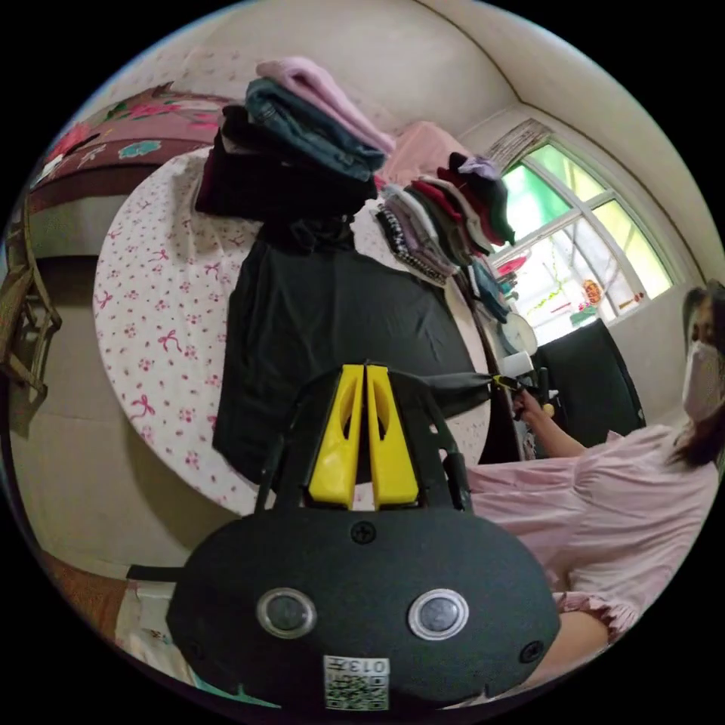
pixel (187,457) depth (from camera) (centimetres): 19.0
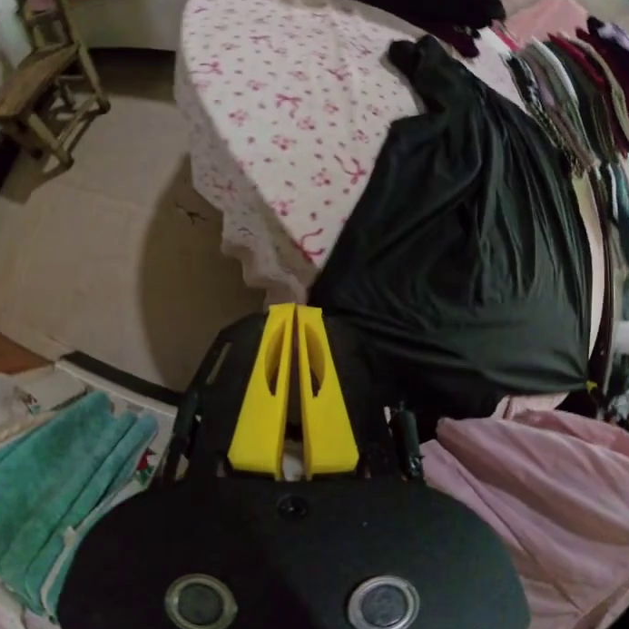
pixel (128,283) depth (from camera) (centimetres): 94.8
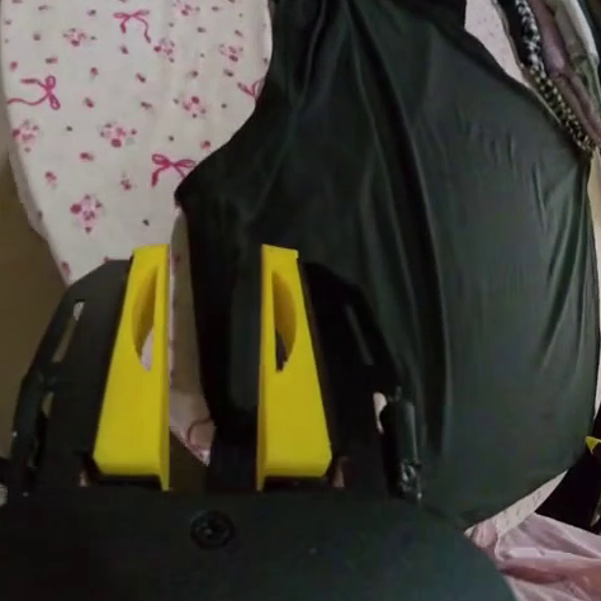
pixel (25,329) depth (from camera) (centimetres): 84.7
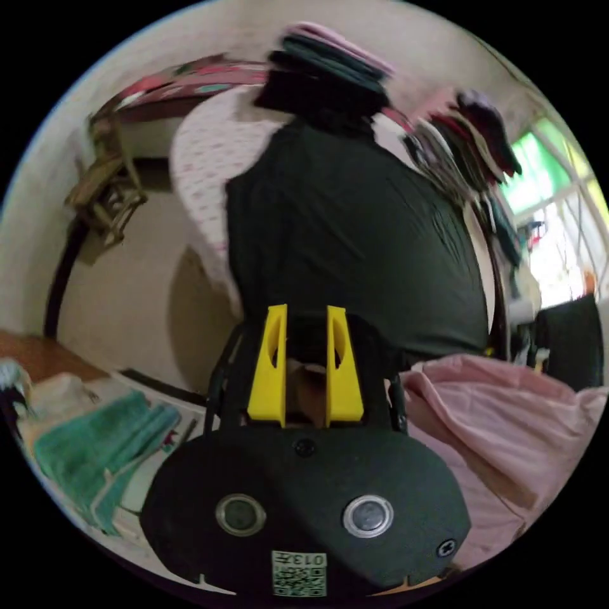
pixel (368,206) depth (from camera) (centimetres): 34.2
